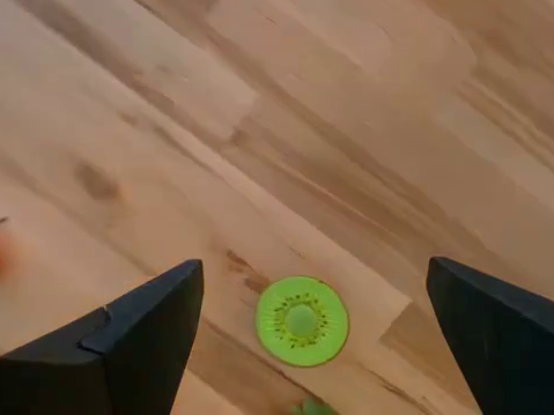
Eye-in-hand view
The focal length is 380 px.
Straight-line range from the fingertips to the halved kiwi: ten centimetres.
